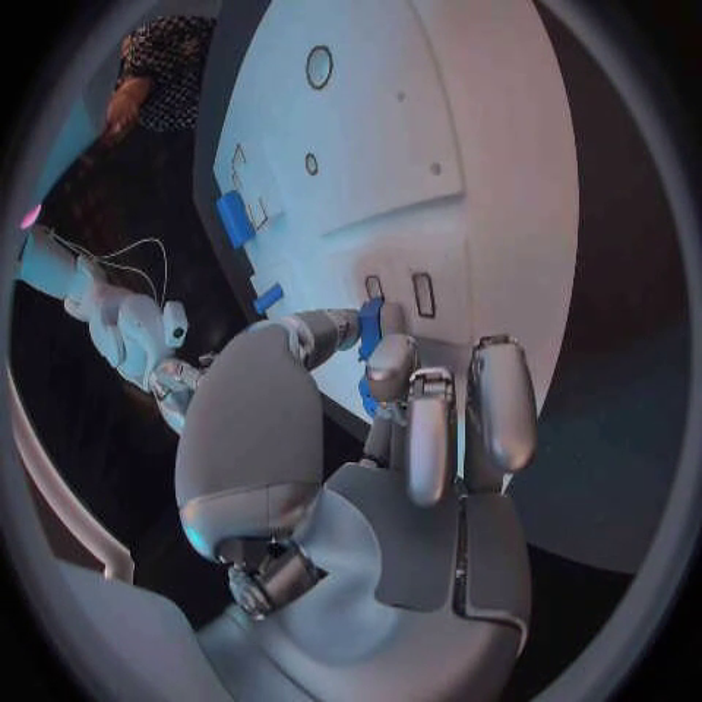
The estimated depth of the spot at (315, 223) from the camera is 14.1cm.
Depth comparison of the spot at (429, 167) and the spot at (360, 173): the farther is the spot at (360, 173).
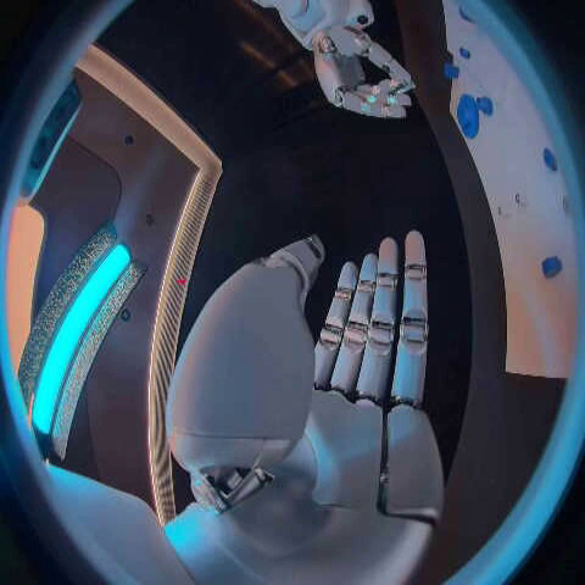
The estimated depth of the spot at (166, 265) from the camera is 111.3cm.
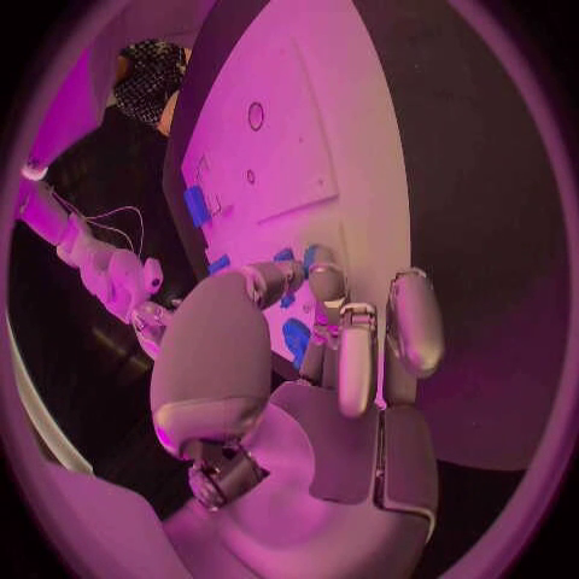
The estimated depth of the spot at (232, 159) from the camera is 16.5cm.
